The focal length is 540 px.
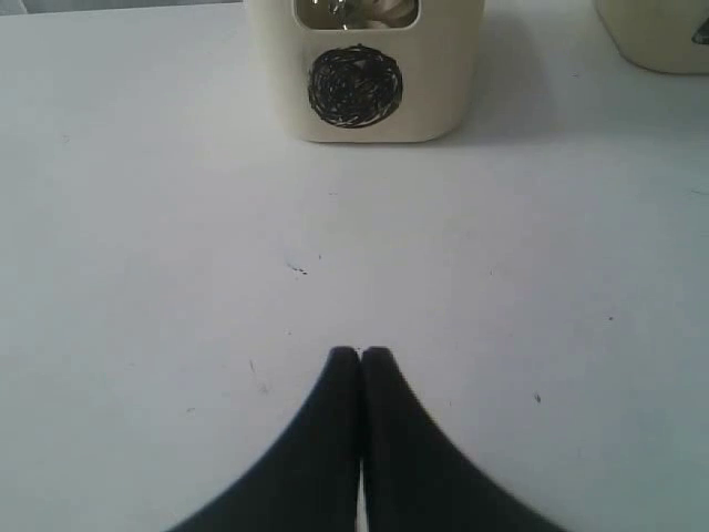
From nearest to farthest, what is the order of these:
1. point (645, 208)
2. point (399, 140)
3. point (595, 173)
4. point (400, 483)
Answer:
point (400, 483) < point (645, 208) < point (595, 173) < point (399, 140)

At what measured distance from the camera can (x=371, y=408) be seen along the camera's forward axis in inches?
3.54

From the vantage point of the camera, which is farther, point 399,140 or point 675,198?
point 399,140

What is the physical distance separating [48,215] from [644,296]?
0.38m

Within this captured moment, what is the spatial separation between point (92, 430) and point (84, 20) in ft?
1.79

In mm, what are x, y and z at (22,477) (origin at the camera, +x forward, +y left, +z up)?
(245, 147, -105)

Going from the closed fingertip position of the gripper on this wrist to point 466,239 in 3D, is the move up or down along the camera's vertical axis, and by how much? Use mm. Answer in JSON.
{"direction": "up", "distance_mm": 33}

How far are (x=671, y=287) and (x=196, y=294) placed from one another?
0.27 metres

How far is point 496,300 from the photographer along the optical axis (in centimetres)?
30.5

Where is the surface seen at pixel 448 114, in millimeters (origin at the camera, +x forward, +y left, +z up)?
(407, -71, 94)

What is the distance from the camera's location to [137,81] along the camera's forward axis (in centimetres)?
52.4

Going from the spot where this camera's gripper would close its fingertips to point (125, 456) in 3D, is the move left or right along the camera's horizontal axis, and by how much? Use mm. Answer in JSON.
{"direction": "left", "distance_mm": 104}

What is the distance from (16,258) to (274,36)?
0.22 meters

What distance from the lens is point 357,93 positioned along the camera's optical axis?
38.5 centimetres

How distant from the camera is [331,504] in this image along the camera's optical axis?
64mm

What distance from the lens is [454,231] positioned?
1.150 ft

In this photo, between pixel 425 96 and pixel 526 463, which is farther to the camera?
pixel 425 96

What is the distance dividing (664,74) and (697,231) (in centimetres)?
20.2

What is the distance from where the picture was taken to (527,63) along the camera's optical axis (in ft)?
1.67

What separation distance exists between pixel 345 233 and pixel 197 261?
0.310 ft

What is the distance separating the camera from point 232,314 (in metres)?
0.31

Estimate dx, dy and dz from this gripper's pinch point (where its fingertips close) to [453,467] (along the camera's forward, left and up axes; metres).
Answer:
(-0.046, -0.012, 0.002)

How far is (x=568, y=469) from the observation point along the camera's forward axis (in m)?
0.23

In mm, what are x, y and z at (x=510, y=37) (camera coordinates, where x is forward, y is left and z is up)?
(552, -158, 205)

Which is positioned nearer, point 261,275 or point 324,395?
point 324,395

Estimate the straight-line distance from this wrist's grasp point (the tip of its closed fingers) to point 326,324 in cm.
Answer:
18.1

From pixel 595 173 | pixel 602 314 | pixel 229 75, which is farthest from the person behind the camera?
pixel 229 75
